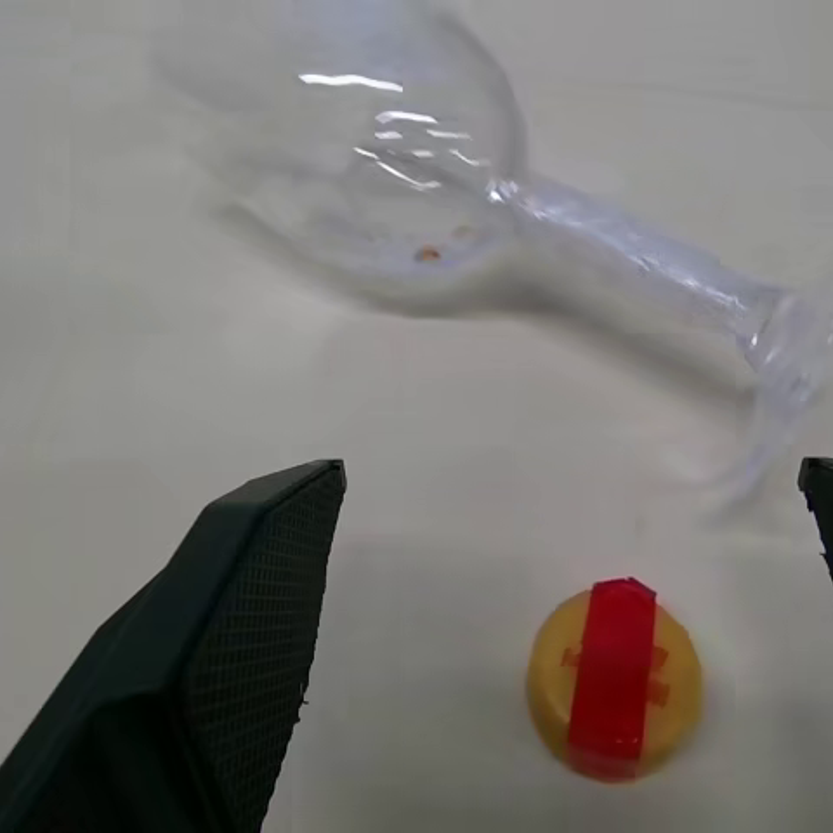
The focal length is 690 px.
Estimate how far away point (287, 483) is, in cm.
8.4
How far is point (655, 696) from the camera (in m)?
0.104
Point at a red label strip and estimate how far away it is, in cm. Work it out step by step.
Pixel: (615, 658)
Edges: (601, 776), (622, 579)
Apparent size = sqrt((622 - 601)^2 + (776 - 579)^2) = 198 px
Real size ≈ 3.0 cm
Depth = focal length * real size / apparent size = 690 * 3.0 / 198 = 10.5 cm
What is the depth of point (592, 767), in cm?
10.6
